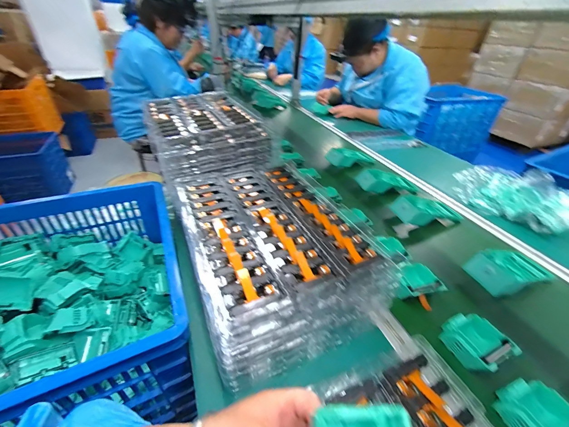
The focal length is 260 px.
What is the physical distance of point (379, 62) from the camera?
1406mm

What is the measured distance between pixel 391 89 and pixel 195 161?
45.92 inches

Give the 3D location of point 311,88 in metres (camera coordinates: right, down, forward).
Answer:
(0.224, -1.015, 2.149)

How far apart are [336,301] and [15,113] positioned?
265.6cm

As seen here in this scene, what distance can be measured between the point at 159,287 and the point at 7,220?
1.230ft

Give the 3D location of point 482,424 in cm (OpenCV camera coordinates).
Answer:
(22.4, 23.9, 29.9)

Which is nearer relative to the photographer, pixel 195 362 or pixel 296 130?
pixel 195 362

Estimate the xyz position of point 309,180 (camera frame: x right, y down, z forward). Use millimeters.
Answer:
(76, -102, 809)

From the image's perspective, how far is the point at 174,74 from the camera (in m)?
1.400

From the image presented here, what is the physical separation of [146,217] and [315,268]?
594 millimetres

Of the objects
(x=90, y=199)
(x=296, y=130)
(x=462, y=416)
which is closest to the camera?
(x=462, y=416)

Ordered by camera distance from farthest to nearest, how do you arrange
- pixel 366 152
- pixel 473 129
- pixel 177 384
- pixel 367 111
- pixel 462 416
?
pixel 473 129 → pixel 367 111 → pixel 366 152 → pixel 177 384 → pixel 462 416

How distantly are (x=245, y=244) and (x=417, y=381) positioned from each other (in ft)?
0.955

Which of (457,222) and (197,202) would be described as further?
(457,222)

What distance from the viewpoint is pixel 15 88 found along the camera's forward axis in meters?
1.773

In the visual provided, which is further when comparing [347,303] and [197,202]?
[197,202]

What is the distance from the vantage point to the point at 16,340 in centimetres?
44.7

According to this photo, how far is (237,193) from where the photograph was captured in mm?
523

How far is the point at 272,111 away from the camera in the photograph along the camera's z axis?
5.407 ft

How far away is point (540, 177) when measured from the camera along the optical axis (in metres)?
0.811

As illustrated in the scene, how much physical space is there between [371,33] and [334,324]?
1.399m

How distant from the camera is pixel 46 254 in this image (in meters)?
0.656

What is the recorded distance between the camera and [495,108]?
2152 mm
